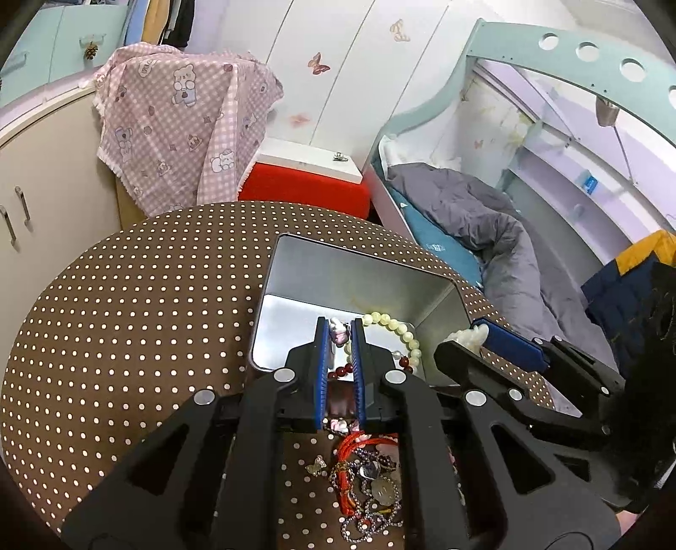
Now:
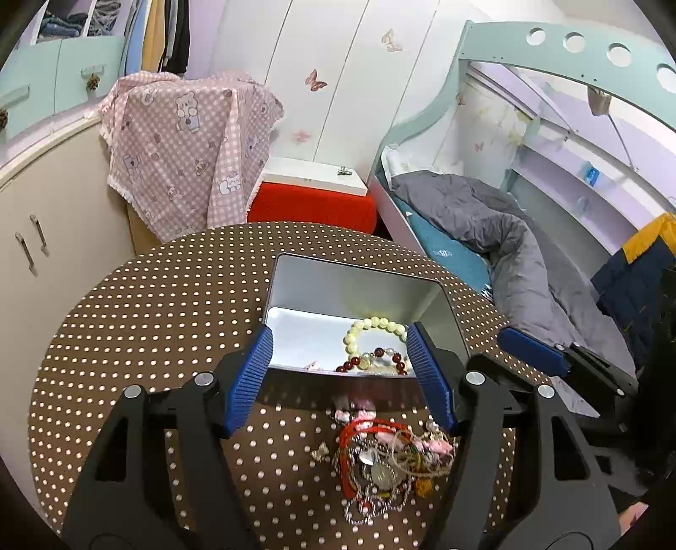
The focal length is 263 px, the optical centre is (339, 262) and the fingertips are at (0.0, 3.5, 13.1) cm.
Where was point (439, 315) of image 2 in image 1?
[449, 315]
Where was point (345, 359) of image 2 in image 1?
[345, 360]
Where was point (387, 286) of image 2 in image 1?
[392, 279]
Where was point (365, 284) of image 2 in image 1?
[370, 274]
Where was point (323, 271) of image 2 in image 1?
[327, 257]
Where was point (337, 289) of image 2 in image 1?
[339, 278]
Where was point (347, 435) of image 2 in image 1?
[346, 447]
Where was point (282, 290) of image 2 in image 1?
[280, 276]
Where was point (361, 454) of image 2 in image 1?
[361, 467]
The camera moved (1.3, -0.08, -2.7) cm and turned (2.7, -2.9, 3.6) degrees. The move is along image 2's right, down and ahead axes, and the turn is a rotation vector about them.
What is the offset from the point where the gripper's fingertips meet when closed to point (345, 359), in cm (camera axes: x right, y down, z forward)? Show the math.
Same point in image 1: (345, 360)
Lens distortion: small
Corrected for the turn = (345, 360) rotated by (-2.7, 2.9, -3.6) degrees = (365, 374)
Parallax in x = 365 - 345 = 20 px
Pixels from centre = 365 - 339 = 26 px
Depth = (focal length · move right - pixels from centre · move ahead) / parallax = (263 · 1.3 - 26 · (-2.7)) / 20 = (341.9 - (-70.2)) / 20 = 412.1 / 20 = 20.6 cm
Right of the camera ≈ 0.5 cm
Down from the camera ≈ 8.1 cm
Offset = (right, down, depth) - fingertips = (0.5, 8.1, 20.6) - (0.0, 3.5, 13.1) = (0.5, 4.6, 7.5) cm
Would closing now pinch that exact spot? no
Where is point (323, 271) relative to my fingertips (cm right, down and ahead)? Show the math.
Same point in image 1: (327, 257)
Lens distortion: small
Corrected for the turn = (327, 257) rotated by (-2.7, 2.9, -3.6) degrees = (340, 270)
Parallax in x = 340 - 323 = 17 px
Pixels from centre = 340 - 339 = 1 px
Depth = (focal length · move right - pixels from centre · move ahead) / parallax = (263 · 1.3 - 1 · (-2.7)) / 17 = (341.9 - (-2.7)) / 17 = 344.6 / 17 = 20.3 cm
Right of the camera = (x - centre x) · depth / focal length = (323 - 339) · 20.3 / 263 = -1.2 cm
Down from the camera = (y - centre y) · depth / focal length = (271 - 262) · 20.3 / 263 = 0.7 cm
Offset = (right, down, depth) - fingertips = (-1.2, 0.7, 20.3) - (0.0, 3.5, 13.1) = (-1.2, -2.8, 7.2) cm
Would closing now pinch that exact spot? no
